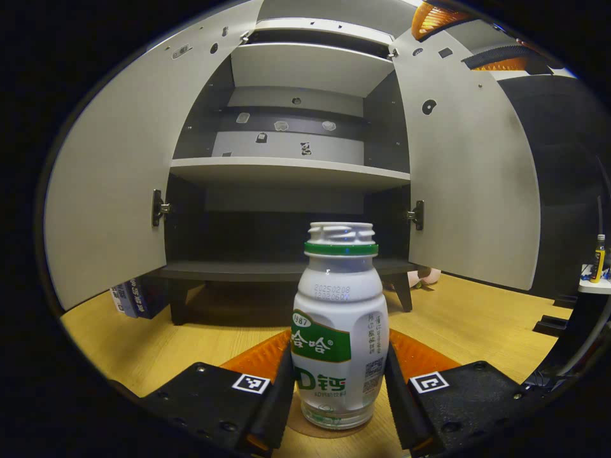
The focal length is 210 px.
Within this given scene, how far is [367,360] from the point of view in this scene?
0.081 m

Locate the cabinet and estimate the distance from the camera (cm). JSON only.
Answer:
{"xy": [290, 172], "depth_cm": 36.3}

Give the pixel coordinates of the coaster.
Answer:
(323, 430)

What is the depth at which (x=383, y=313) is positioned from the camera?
0.302ft

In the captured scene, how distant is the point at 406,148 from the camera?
38.7cm

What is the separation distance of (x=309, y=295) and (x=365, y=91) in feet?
2.615

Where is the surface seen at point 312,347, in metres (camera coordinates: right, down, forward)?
(0.001, 0.066, 0.085)

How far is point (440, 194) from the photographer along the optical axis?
28.5 cm

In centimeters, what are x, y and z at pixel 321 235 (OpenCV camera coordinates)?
(0.8, 0.4, 9.7)

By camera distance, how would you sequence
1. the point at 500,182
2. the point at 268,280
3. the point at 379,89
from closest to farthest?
the point at 500,182, the point at 268,280, the point at 379,89

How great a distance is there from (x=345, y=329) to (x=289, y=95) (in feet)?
2.527

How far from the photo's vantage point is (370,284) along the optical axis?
0.092 m

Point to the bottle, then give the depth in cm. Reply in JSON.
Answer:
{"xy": [338, 331], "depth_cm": 8.1}

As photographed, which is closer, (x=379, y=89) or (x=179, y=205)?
(x=179, y=205)

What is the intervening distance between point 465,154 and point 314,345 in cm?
33.3

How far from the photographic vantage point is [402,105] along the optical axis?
0.376 metres

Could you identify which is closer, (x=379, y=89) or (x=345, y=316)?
(x=345, y=316)

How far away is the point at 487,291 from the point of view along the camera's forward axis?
403 mm

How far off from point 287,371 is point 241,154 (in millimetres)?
622

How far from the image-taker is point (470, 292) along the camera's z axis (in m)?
0.427
